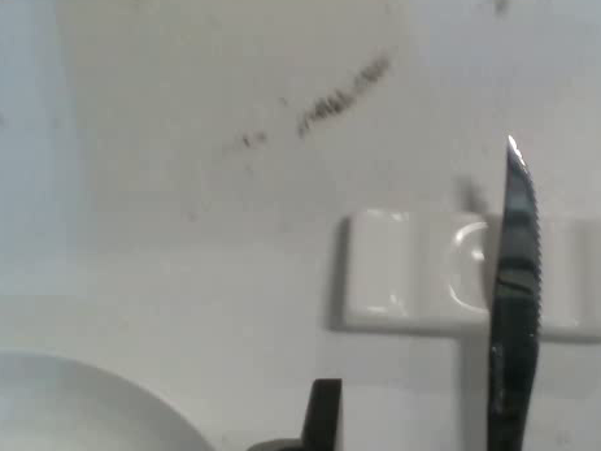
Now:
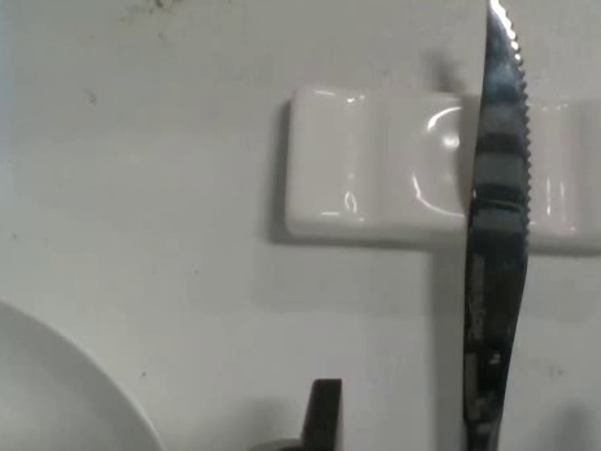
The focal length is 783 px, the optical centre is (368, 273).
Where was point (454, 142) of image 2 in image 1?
[480, 254]
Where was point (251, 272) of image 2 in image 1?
[314, 354]
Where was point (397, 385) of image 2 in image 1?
[433, 449]
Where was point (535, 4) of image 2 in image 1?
[543, 142]
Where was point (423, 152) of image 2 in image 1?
[455, 259]
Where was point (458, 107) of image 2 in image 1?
[483, 224]
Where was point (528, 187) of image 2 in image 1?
[539, 289]
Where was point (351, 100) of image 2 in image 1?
[398, 218]
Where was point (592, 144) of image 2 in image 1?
[590, 255]
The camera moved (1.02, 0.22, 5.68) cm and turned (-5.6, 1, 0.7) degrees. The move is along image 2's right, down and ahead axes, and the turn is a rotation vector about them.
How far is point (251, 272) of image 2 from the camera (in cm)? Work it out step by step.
In image 1: (314, 354)
Lens distortion: small
Without the rotation = (314, 354) rotated by (5.6, -1, -0.7) degrees = (301, 278)
Shift in x = 301 − 251 = 50 px
Pixels from centre = 301 − 368 = -67 px
Depth = (focal length × move right − pixels from centre × move ahead) / shift = (783 × 1.02 − (-67) × 5.68) / 50 = (798.66 − (-380.56)) / 50 = 1179.22 / 50 = 23.6 cm
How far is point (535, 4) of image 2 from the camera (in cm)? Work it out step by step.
In image 1: (543, 142)
Lens distortion: small
Without the rotation = (543, 142) rotated by (5.6, -1, -0.7) degrees = (530, 60)
Shift in y = 60 − 4 = 56 px
Pixels from centre = 60 − 273 = -213 px
Depth = (focal length × move down − pixels from centre × move ahead) / shift = (783 × 0.22 − (-213) × 5.68) / 56 = (172.26 − (-1209.84)) / 56 = 1382.1 / 56 = 24.7 cm
